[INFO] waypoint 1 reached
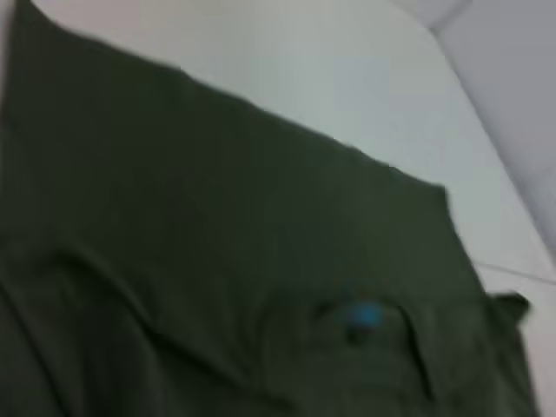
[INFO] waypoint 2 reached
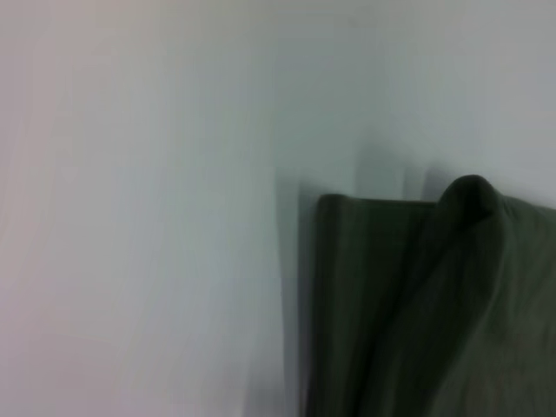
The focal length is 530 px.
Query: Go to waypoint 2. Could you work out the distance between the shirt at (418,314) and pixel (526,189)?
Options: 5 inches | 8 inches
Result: 5 inches
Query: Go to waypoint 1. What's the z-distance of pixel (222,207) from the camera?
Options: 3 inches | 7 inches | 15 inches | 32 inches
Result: 15 inches
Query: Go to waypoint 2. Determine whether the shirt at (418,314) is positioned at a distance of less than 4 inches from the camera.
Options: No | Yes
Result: No
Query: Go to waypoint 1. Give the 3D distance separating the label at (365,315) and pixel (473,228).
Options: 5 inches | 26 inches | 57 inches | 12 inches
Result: 12 inches
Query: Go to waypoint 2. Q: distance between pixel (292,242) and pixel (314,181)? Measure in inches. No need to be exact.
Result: 1 inch
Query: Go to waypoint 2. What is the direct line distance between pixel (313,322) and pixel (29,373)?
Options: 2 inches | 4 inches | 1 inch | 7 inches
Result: 4 inches
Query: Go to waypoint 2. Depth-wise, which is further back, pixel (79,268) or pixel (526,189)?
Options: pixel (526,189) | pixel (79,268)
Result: pixel (526,189)
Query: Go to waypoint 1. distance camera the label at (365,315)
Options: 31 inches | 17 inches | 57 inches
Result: 17 inches
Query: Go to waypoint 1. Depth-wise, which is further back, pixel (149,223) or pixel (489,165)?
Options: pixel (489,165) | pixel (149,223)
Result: pixel (489,165)
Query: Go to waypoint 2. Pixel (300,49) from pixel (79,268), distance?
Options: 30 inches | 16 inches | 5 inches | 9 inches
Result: 5 inches
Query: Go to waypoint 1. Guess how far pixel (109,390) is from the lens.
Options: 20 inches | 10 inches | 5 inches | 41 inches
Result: 10 inches
